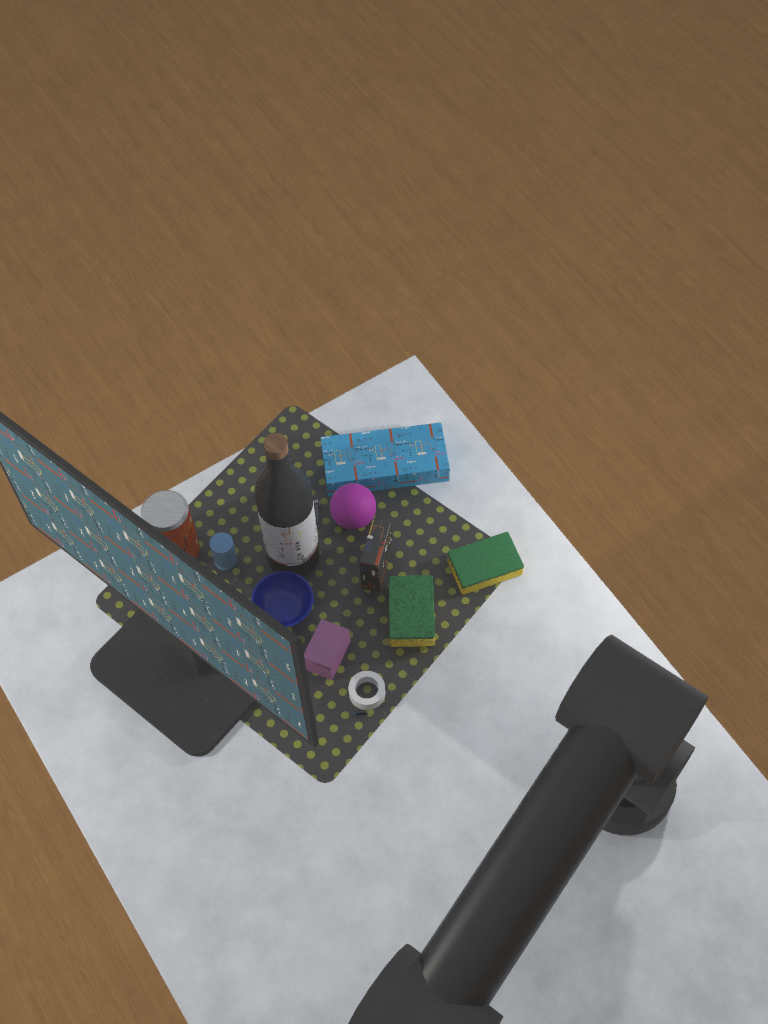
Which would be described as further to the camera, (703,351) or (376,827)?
(703,351)

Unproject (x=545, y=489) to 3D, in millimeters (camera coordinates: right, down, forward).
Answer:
(365, -51, 3088)

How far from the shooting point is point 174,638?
1806 mm

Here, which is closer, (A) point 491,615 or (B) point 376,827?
(B) point 376,827

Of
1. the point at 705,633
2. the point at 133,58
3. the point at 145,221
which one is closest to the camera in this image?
the point at 705,633

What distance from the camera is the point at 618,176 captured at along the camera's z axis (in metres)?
3.55

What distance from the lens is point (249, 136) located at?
3.64m

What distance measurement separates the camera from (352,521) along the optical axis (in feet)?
6.38

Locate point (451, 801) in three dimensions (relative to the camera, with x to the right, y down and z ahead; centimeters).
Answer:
(8.8, 37.9, 178.7)

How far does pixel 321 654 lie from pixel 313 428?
1.294 ft

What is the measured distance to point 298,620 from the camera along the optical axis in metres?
1.89

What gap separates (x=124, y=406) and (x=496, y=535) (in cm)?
151.4

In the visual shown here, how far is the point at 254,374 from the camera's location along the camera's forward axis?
10.696 feet

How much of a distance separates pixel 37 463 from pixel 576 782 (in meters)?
0.73

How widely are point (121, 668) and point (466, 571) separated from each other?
19.56 inches

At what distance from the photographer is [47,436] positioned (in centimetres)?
318.3

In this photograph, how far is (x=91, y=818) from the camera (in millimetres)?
1784
